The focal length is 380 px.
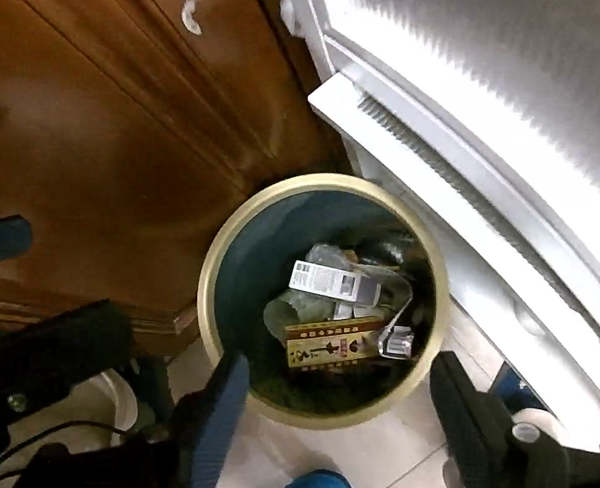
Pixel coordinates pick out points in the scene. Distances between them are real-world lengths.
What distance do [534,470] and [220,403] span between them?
7.7cm

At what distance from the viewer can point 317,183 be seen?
35.9 centimetres

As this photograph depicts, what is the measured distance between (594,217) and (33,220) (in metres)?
0.310

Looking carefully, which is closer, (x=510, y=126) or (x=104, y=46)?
(x=510, y=126)

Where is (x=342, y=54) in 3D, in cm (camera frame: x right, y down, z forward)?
(1.9, -9.6, 17.4)

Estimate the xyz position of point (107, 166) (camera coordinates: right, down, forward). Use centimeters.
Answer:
(-13.4, -5.4, 23.4)

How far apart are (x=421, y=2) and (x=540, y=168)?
0.075 meters

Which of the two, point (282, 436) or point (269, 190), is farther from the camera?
point (282, 436)

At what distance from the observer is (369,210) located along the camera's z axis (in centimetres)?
38.8

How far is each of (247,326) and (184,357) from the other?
0.730ft

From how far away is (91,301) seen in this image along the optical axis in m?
0.325

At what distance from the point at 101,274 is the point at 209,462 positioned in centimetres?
28.3

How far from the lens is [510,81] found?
4.16 inches

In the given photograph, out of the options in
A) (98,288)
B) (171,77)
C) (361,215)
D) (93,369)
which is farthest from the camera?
(361,215)

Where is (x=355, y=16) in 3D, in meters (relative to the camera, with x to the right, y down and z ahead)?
(0.022, -0.103, 0.148)

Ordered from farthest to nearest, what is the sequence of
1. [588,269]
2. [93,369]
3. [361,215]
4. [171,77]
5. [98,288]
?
[361,215]
[98,288]
[171,77]
[588,269]
[93,369]

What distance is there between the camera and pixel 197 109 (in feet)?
0.822

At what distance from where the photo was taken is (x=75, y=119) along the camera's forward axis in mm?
188

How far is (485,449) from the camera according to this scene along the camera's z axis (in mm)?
66

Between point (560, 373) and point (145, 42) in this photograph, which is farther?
point (560, 373)

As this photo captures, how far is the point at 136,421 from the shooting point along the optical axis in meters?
0.386

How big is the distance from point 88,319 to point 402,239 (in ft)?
1.149

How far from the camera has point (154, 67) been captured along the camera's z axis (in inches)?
7.88
